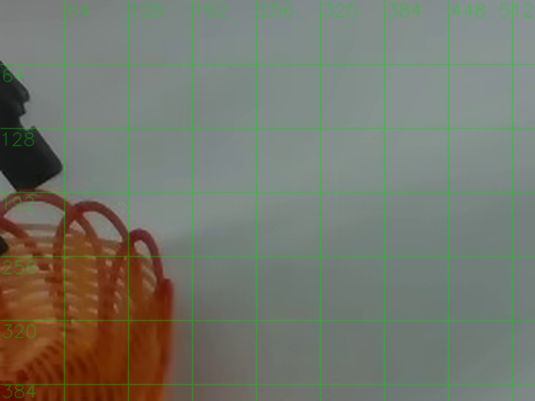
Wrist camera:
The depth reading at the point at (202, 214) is 46.7 cm.
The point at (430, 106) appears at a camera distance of 49.8 cm.
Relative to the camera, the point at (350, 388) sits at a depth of 36.6 cm.
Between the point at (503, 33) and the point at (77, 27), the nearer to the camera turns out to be the point at (503, 33).
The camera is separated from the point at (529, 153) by 45.3 cm.
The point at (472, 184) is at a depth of 44.4 cm.
